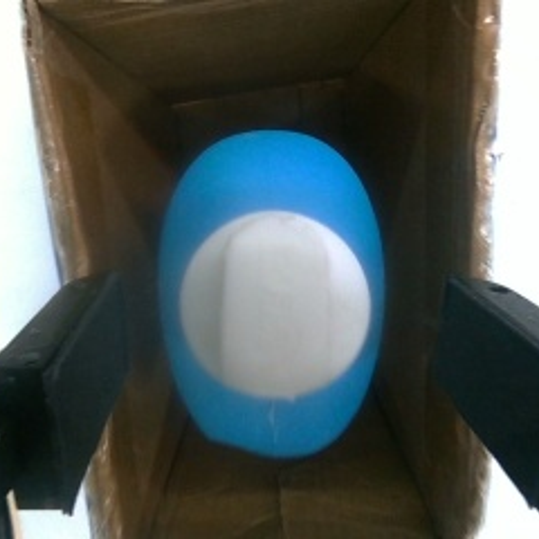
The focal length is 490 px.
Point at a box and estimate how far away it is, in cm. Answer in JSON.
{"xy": [162, 72], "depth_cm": 19.0}
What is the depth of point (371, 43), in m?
0.186
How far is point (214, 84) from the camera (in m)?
0.229
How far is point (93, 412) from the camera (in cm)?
8.0
